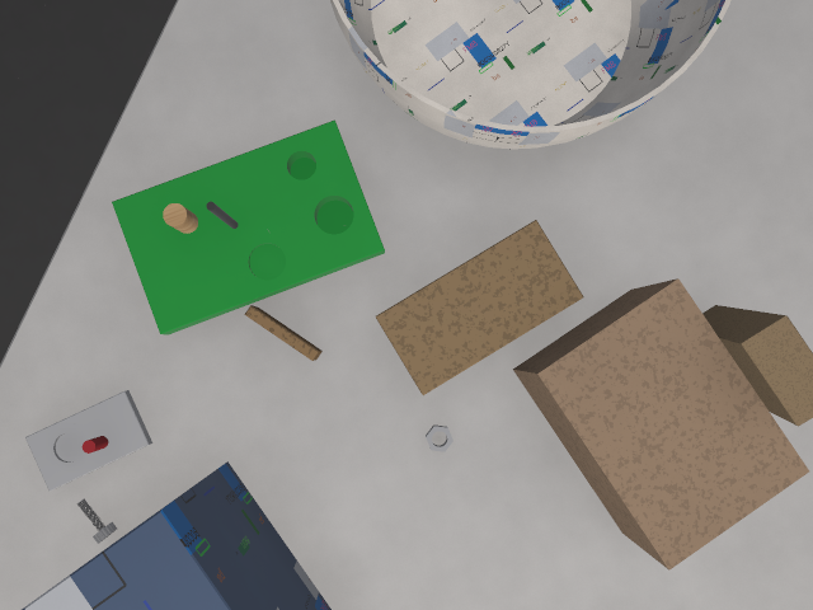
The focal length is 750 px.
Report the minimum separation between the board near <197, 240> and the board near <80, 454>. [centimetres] 4.5 centimeters
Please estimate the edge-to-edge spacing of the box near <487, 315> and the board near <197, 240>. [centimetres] 3.5 centimeters
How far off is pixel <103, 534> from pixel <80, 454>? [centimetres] 5.4 centimeters
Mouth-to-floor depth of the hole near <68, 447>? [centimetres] 0.3 centimeters
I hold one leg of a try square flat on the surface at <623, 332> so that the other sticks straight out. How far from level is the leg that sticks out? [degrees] 90 degrees
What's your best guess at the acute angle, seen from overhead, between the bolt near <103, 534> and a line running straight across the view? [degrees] 51 degrees
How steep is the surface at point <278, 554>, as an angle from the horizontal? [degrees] 90 degrees
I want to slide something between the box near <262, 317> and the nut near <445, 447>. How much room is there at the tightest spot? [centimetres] 8.9 centimeters
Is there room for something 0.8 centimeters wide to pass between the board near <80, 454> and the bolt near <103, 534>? Yep
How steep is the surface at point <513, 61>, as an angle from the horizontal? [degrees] 0 degrees
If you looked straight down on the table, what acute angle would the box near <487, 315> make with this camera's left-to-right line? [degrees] 31 degrees
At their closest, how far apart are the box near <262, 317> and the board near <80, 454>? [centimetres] 9.5 centimeters
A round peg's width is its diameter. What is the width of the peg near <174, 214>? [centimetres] 1.5 centimeters
